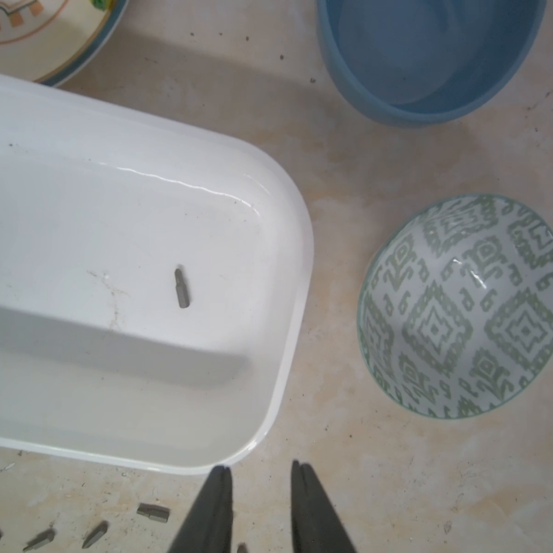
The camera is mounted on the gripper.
Is the blue bowl near [429, 52] less than 50 cm away from the gripper tips or not?
1: Yes 2: No

1

After a 22 cm push forward along its pointing axis, is the end effector still shy of the green-patterned bowl near [464, 305]?
1: Yes 2: No

2

Do we move right or left to line up with the green-patterned bowl near [464, 305]?
1: left 2: right

2

